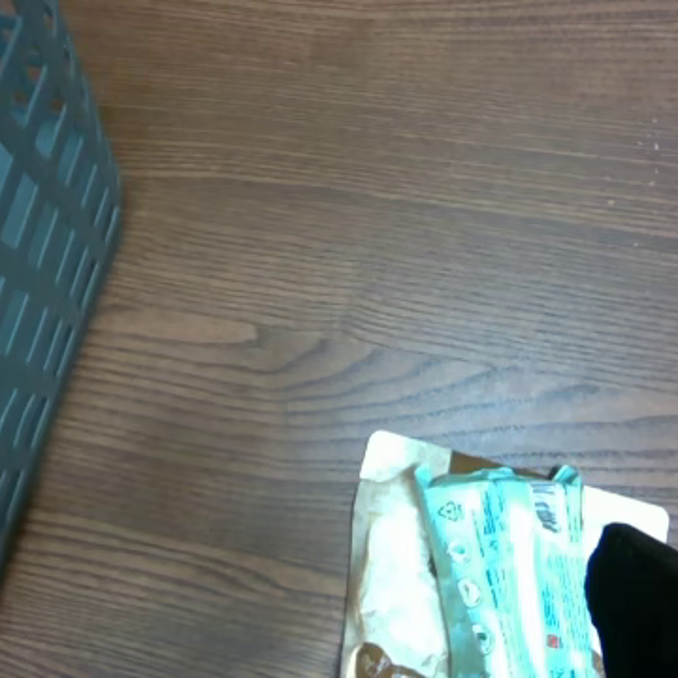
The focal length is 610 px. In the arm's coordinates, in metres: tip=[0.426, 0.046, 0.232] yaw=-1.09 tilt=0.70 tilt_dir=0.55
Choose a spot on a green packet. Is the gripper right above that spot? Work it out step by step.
Green packet: pixel (501, 516)
Where the gripper would land: (297, 512)
Gap right in the picture ≈ 0.097 m
Gap up in the picture ≈ -0.001 m
Picture right, in the arm's axes = (cos(yaw), sin(yaw)) = (cos(-1.09), sin(-1.09)) = (0.462, -0.887)
Picture up, in the arm's axes = (-sin(yaw), cos(yaw)) = (0.887, 0.462)
Move = gap right * picture right + gap up * picture up = 0.097 * (0.462, -0.887) + (-0.001) * (0.887, 0.462) = (0.044, -0.087) m
Goal = tip + move = (0.426, 0.046) + (0.044, -0.087) = (0.470, -0.041) m
Length of the move = sqrt(0.044^2 + (-0.087)^2) = 0.097 m
Lined up (within 0.02 m)? 0.097 >= 0.02, so no
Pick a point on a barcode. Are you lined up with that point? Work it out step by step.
Barcode: pixel (547, 498)
Where the gripper would land: (297, 512)
Gap right in the picture ≈ 0.120 m
Gap up in the picture ≈ 0.008 m
Picture right, in the arm's axes = (cos(yaw), sin(yaw)) = (cos(-1.09), sin(-1.09)) = (0.462, -0.887)
Picture up, in the arm's axes = (-sin(yaw), cos(yaw)) = (0.887, 0.462)
Move = gap right * picture right + gap up * picture up = 0.120 * (0.462, -0.887) + 0.008 * (0.887, 0.462) = (0.063, -0.103) m
Goal = tip + move = (0.426, 0.046) + (0.063, -0.103) = (0.489, -0.057) m
Length of the move = sqrt(0.063^2 + (-0.103)^2) = 0.121 m
Lined up (within 0.02 m)? 0.121 >= 0.02, so no
